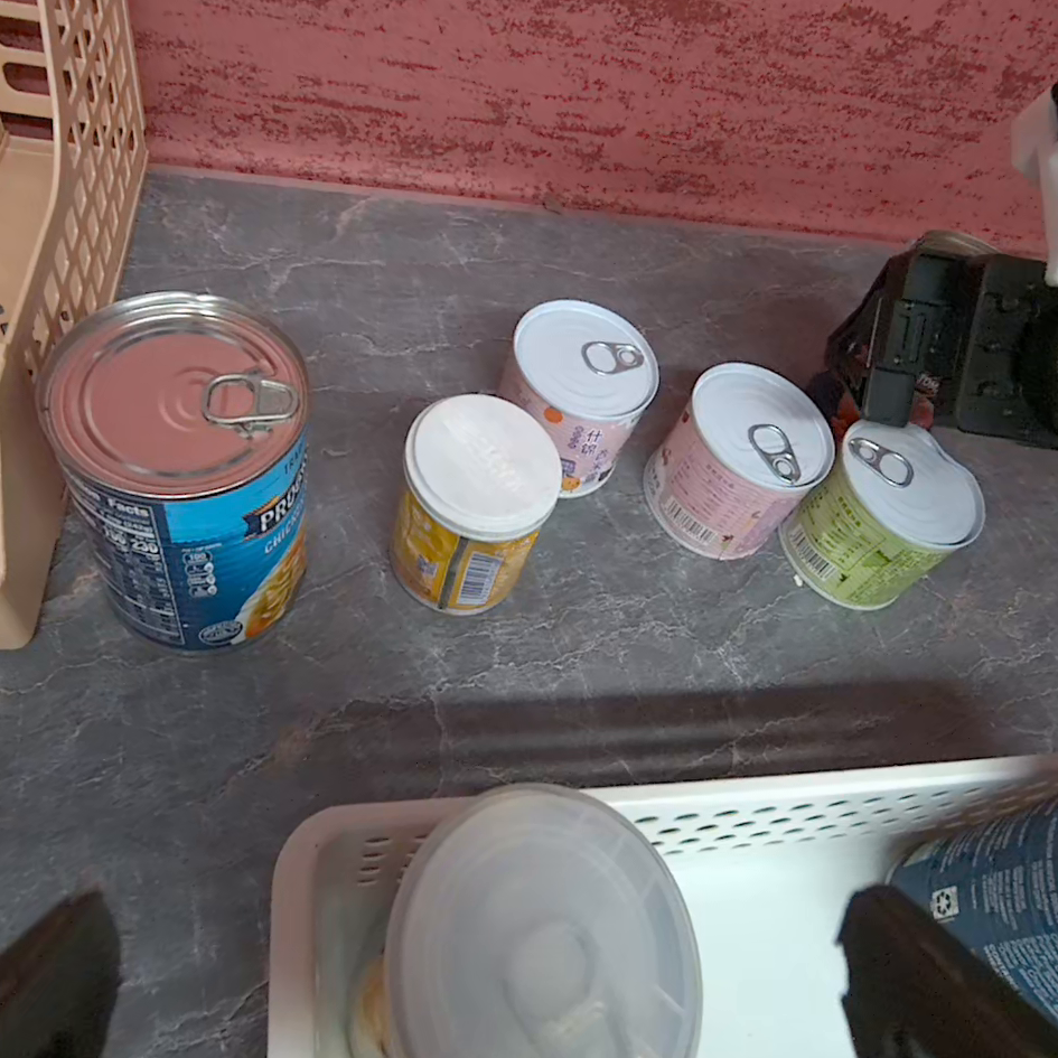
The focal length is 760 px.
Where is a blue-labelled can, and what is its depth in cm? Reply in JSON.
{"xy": [176, 376], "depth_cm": 26.1}
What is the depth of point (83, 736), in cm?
29.3
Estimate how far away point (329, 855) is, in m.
0.21
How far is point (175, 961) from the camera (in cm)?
26.0
